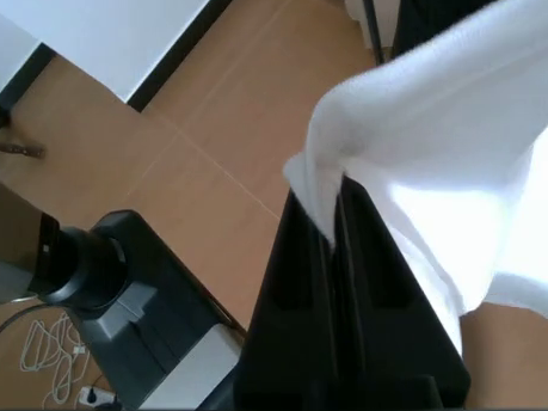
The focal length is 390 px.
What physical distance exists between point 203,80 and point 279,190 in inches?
27.84

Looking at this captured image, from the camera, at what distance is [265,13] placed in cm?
185.3

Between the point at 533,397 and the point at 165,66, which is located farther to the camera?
the point at 165,66

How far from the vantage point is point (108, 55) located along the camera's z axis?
1.604 m

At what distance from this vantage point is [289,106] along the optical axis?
1.646 metres

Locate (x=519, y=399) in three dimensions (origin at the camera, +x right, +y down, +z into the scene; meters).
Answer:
(0.696, 0.549, 1.052)

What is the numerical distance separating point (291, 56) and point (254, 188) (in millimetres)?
632

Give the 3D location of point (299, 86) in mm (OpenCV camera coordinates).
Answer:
(110, -512, 1660)

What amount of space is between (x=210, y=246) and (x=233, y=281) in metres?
0.173

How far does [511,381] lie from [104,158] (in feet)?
5.959

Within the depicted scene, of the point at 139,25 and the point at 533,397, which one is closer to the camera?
the point at 533,397

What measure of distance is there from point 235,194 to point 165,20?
31.95 inches

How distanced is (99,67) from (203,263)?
35.42 inches

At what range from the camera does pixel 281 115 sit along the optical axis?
1.647 meters

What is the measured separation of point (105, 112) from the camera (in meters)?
1.953

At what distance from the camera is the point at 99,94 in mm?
1988

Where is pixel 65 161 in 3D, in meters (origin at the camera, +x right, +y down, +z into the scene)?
(-0.992, -0.209, 1.897)

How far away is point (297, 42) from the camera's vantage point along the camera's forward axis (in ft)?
5.697

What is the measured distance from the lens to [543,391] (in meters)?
1.042

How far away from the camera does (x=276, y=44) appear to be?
5.822 feet

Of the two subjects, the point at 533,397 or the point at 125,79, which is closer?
the point at 533,397
